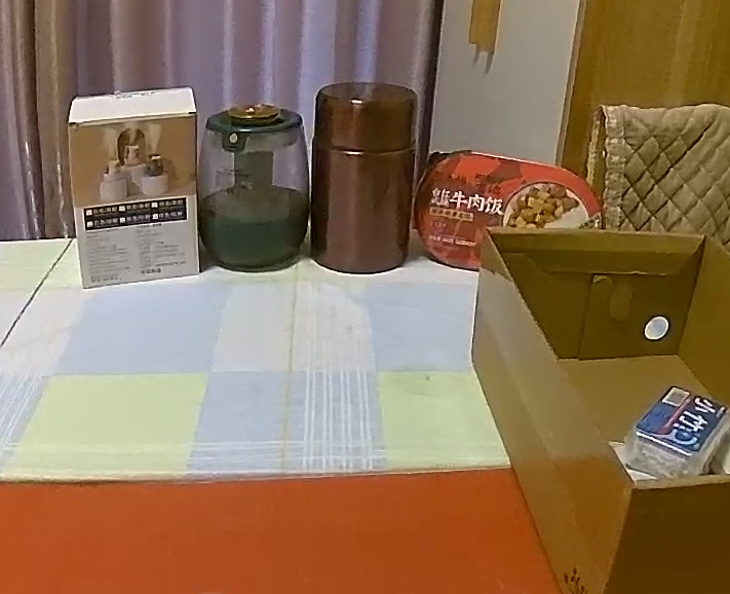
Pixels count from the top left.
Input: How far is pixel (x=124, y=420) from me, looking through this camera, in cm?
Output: 59.7
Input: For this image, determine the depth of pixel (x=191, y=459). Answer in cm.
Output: 55.5
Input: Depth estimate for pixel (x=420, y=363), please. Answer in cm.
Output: 68.7
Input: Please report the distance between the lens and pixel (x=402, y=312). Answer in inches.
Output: 30.2
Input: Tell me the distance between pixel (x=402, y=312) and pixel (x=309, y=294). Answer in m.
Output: 0.101
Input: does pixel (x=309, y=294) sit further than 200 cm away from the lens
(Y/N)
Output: N
